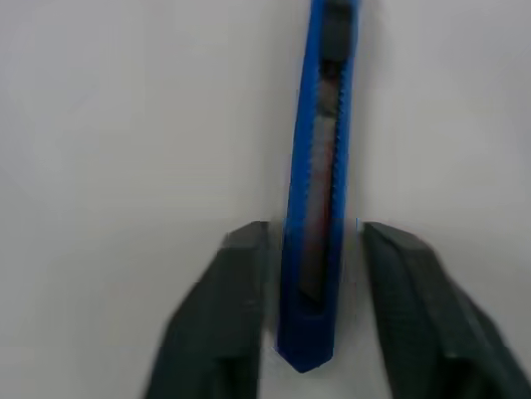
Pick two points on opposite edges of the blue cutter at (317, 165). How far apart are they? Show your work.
Actual size ≈ 1.5 cm
Opposite edges: (291, 164), (347, 168)
Size in pixels = √((347 − 291)² + (168 − 164)²) = 56 px
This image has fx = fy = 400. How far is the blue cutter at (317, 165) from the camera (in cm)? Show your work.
Distance = focal length × actual size ÷ size in pixels = 400 × 1.5 ÷ 56 = 10.7 cm
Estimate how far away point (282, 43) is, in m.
0.108
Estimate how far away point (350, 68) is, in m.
0.110
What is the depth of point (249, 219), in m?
0.102
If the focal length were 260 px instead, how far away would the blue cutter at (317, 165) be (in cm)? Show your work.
Distance = focal length × actual size ÷ size in pixels = 260 × 1.5 ÷ 56 = 7.0 cm
